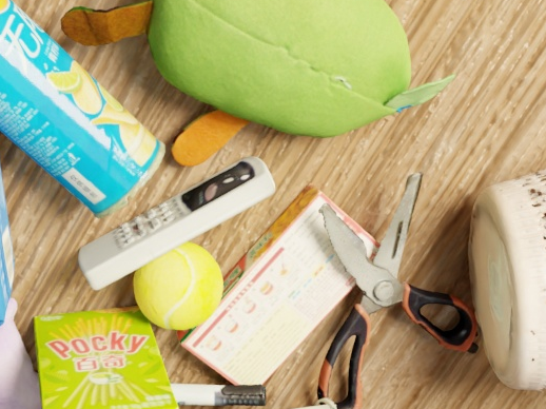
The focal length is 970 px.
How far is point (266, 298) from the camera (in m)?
0.73
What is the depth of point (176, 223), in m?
0.68
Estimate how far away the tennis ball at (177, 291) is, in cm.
70.3
